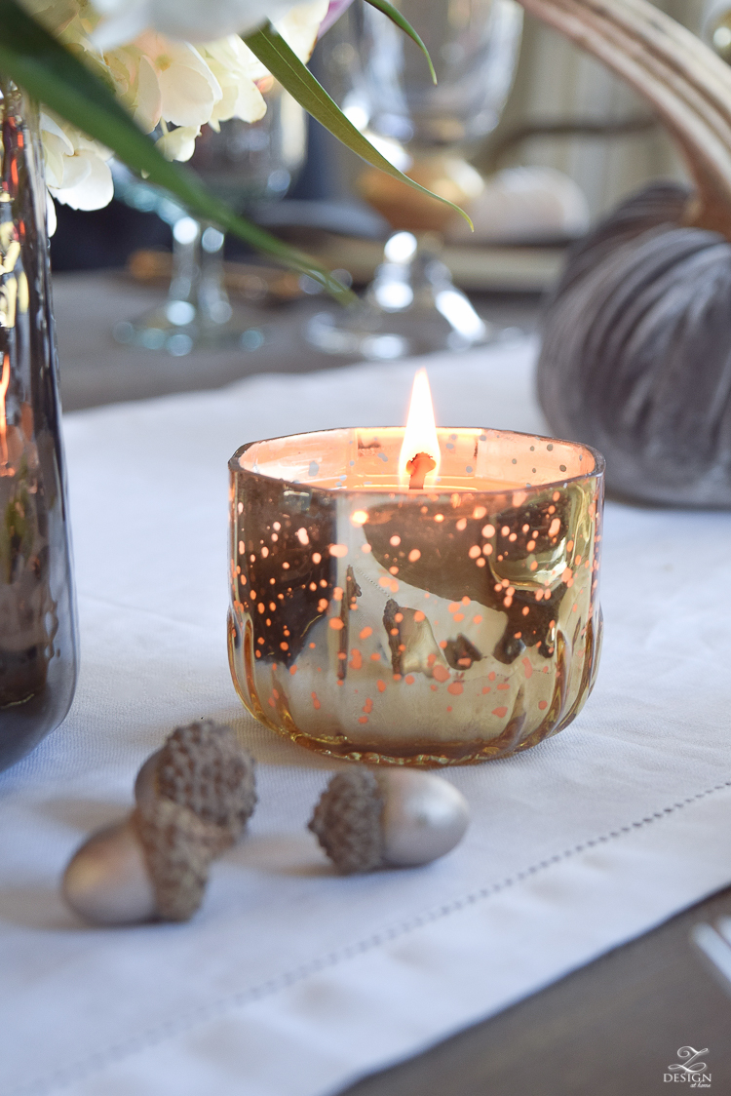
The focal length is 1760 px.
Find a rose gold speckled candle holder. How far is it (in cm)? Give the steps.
Location: (413, 592)
Edges: (232, 595), (595, 592)
Size in the image = √((595 − 232)² + (595 − 592)²) = 363 px
Real size ≈ 8.3 cm
Depth = focal length × real size ÷ size in the image = 1760 × 8.3 ÷ 363 = 40.2 cm
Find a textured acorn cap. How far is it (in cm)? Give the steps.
Location: (203, 777)
Edges: (161, 749), (252, 809)
Size in the image = √((252 − 161)² + (809 − 749)²) = 109 px
Real size ≈ 2.3 cm
Depth = focal length × real size ÷ size in the image = 1760 × 2.3 ÷ 109 = 37.1 cm
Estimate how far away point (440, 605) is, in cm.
39.7
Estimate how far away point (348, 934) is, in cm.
35.4
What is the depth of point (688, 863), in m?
0.379
